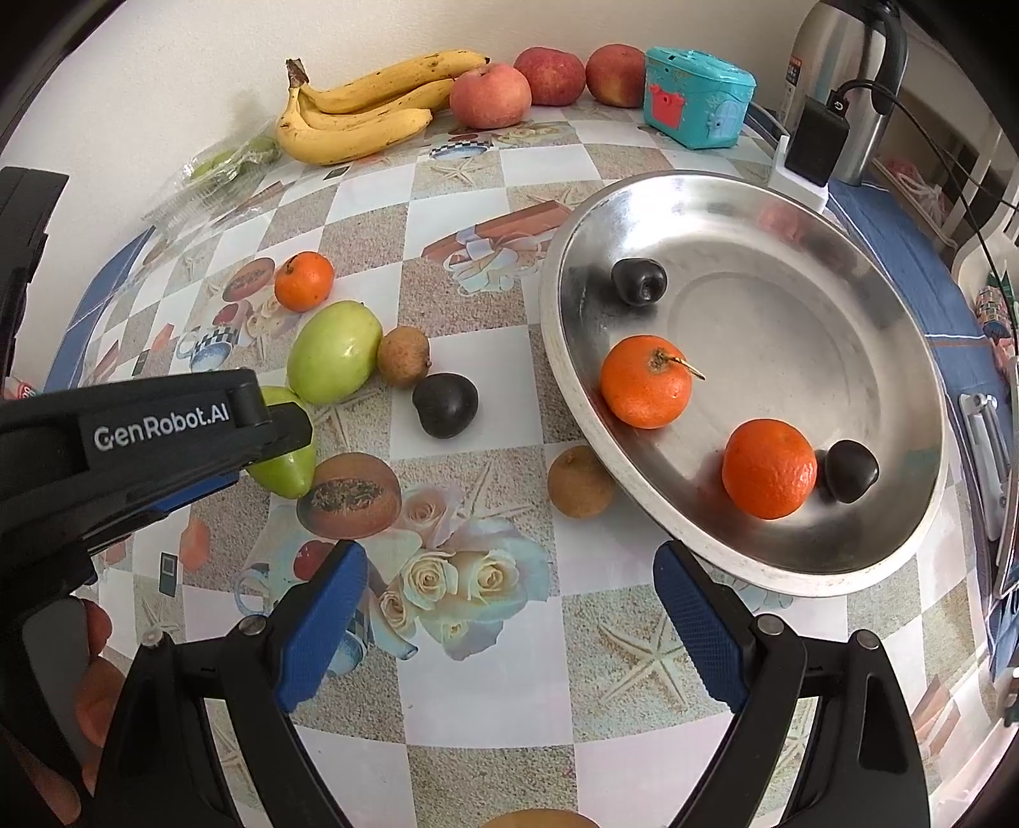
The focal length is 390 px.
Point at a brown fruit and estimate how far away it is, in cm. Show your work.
Location: (581, 490)
Opposite edges: (558, 456), (599, 513)
Apparent span = sqrt((599 - 558)^2 + (513 - 456)^2) = 70 px
True span: about 2.5 cm
Depth = focal length * true span / apparent span = 390 * 2.5 / 70 = 13.9 cm
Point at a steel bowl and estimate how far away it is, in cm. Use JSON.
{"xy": [797, 332], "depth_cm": 16.5}
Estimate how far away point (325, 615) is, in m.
0.080
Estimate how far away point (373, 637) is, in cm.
13.4
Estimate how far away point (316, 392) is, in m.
0.152
